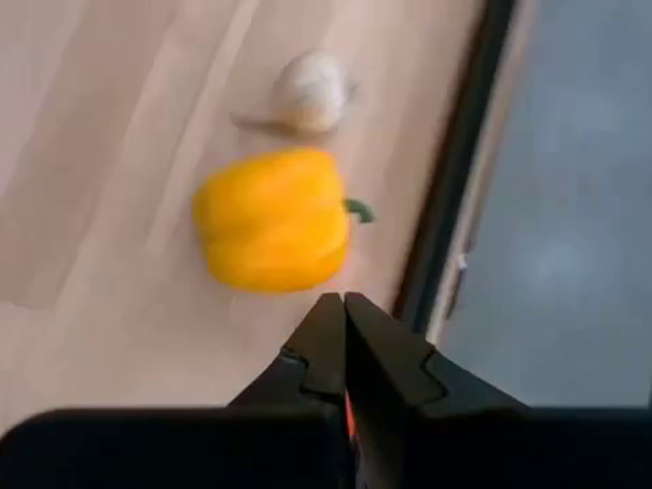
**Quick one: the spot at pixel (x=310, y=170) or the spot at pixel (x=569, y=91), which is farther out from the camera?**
The spot at pixel (x=569, y=91) is farther.

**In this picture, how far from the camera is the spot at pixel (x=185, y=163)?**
Around 26.4cm.

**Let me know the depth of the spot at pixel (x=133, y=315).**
Depth: 24.8cm.

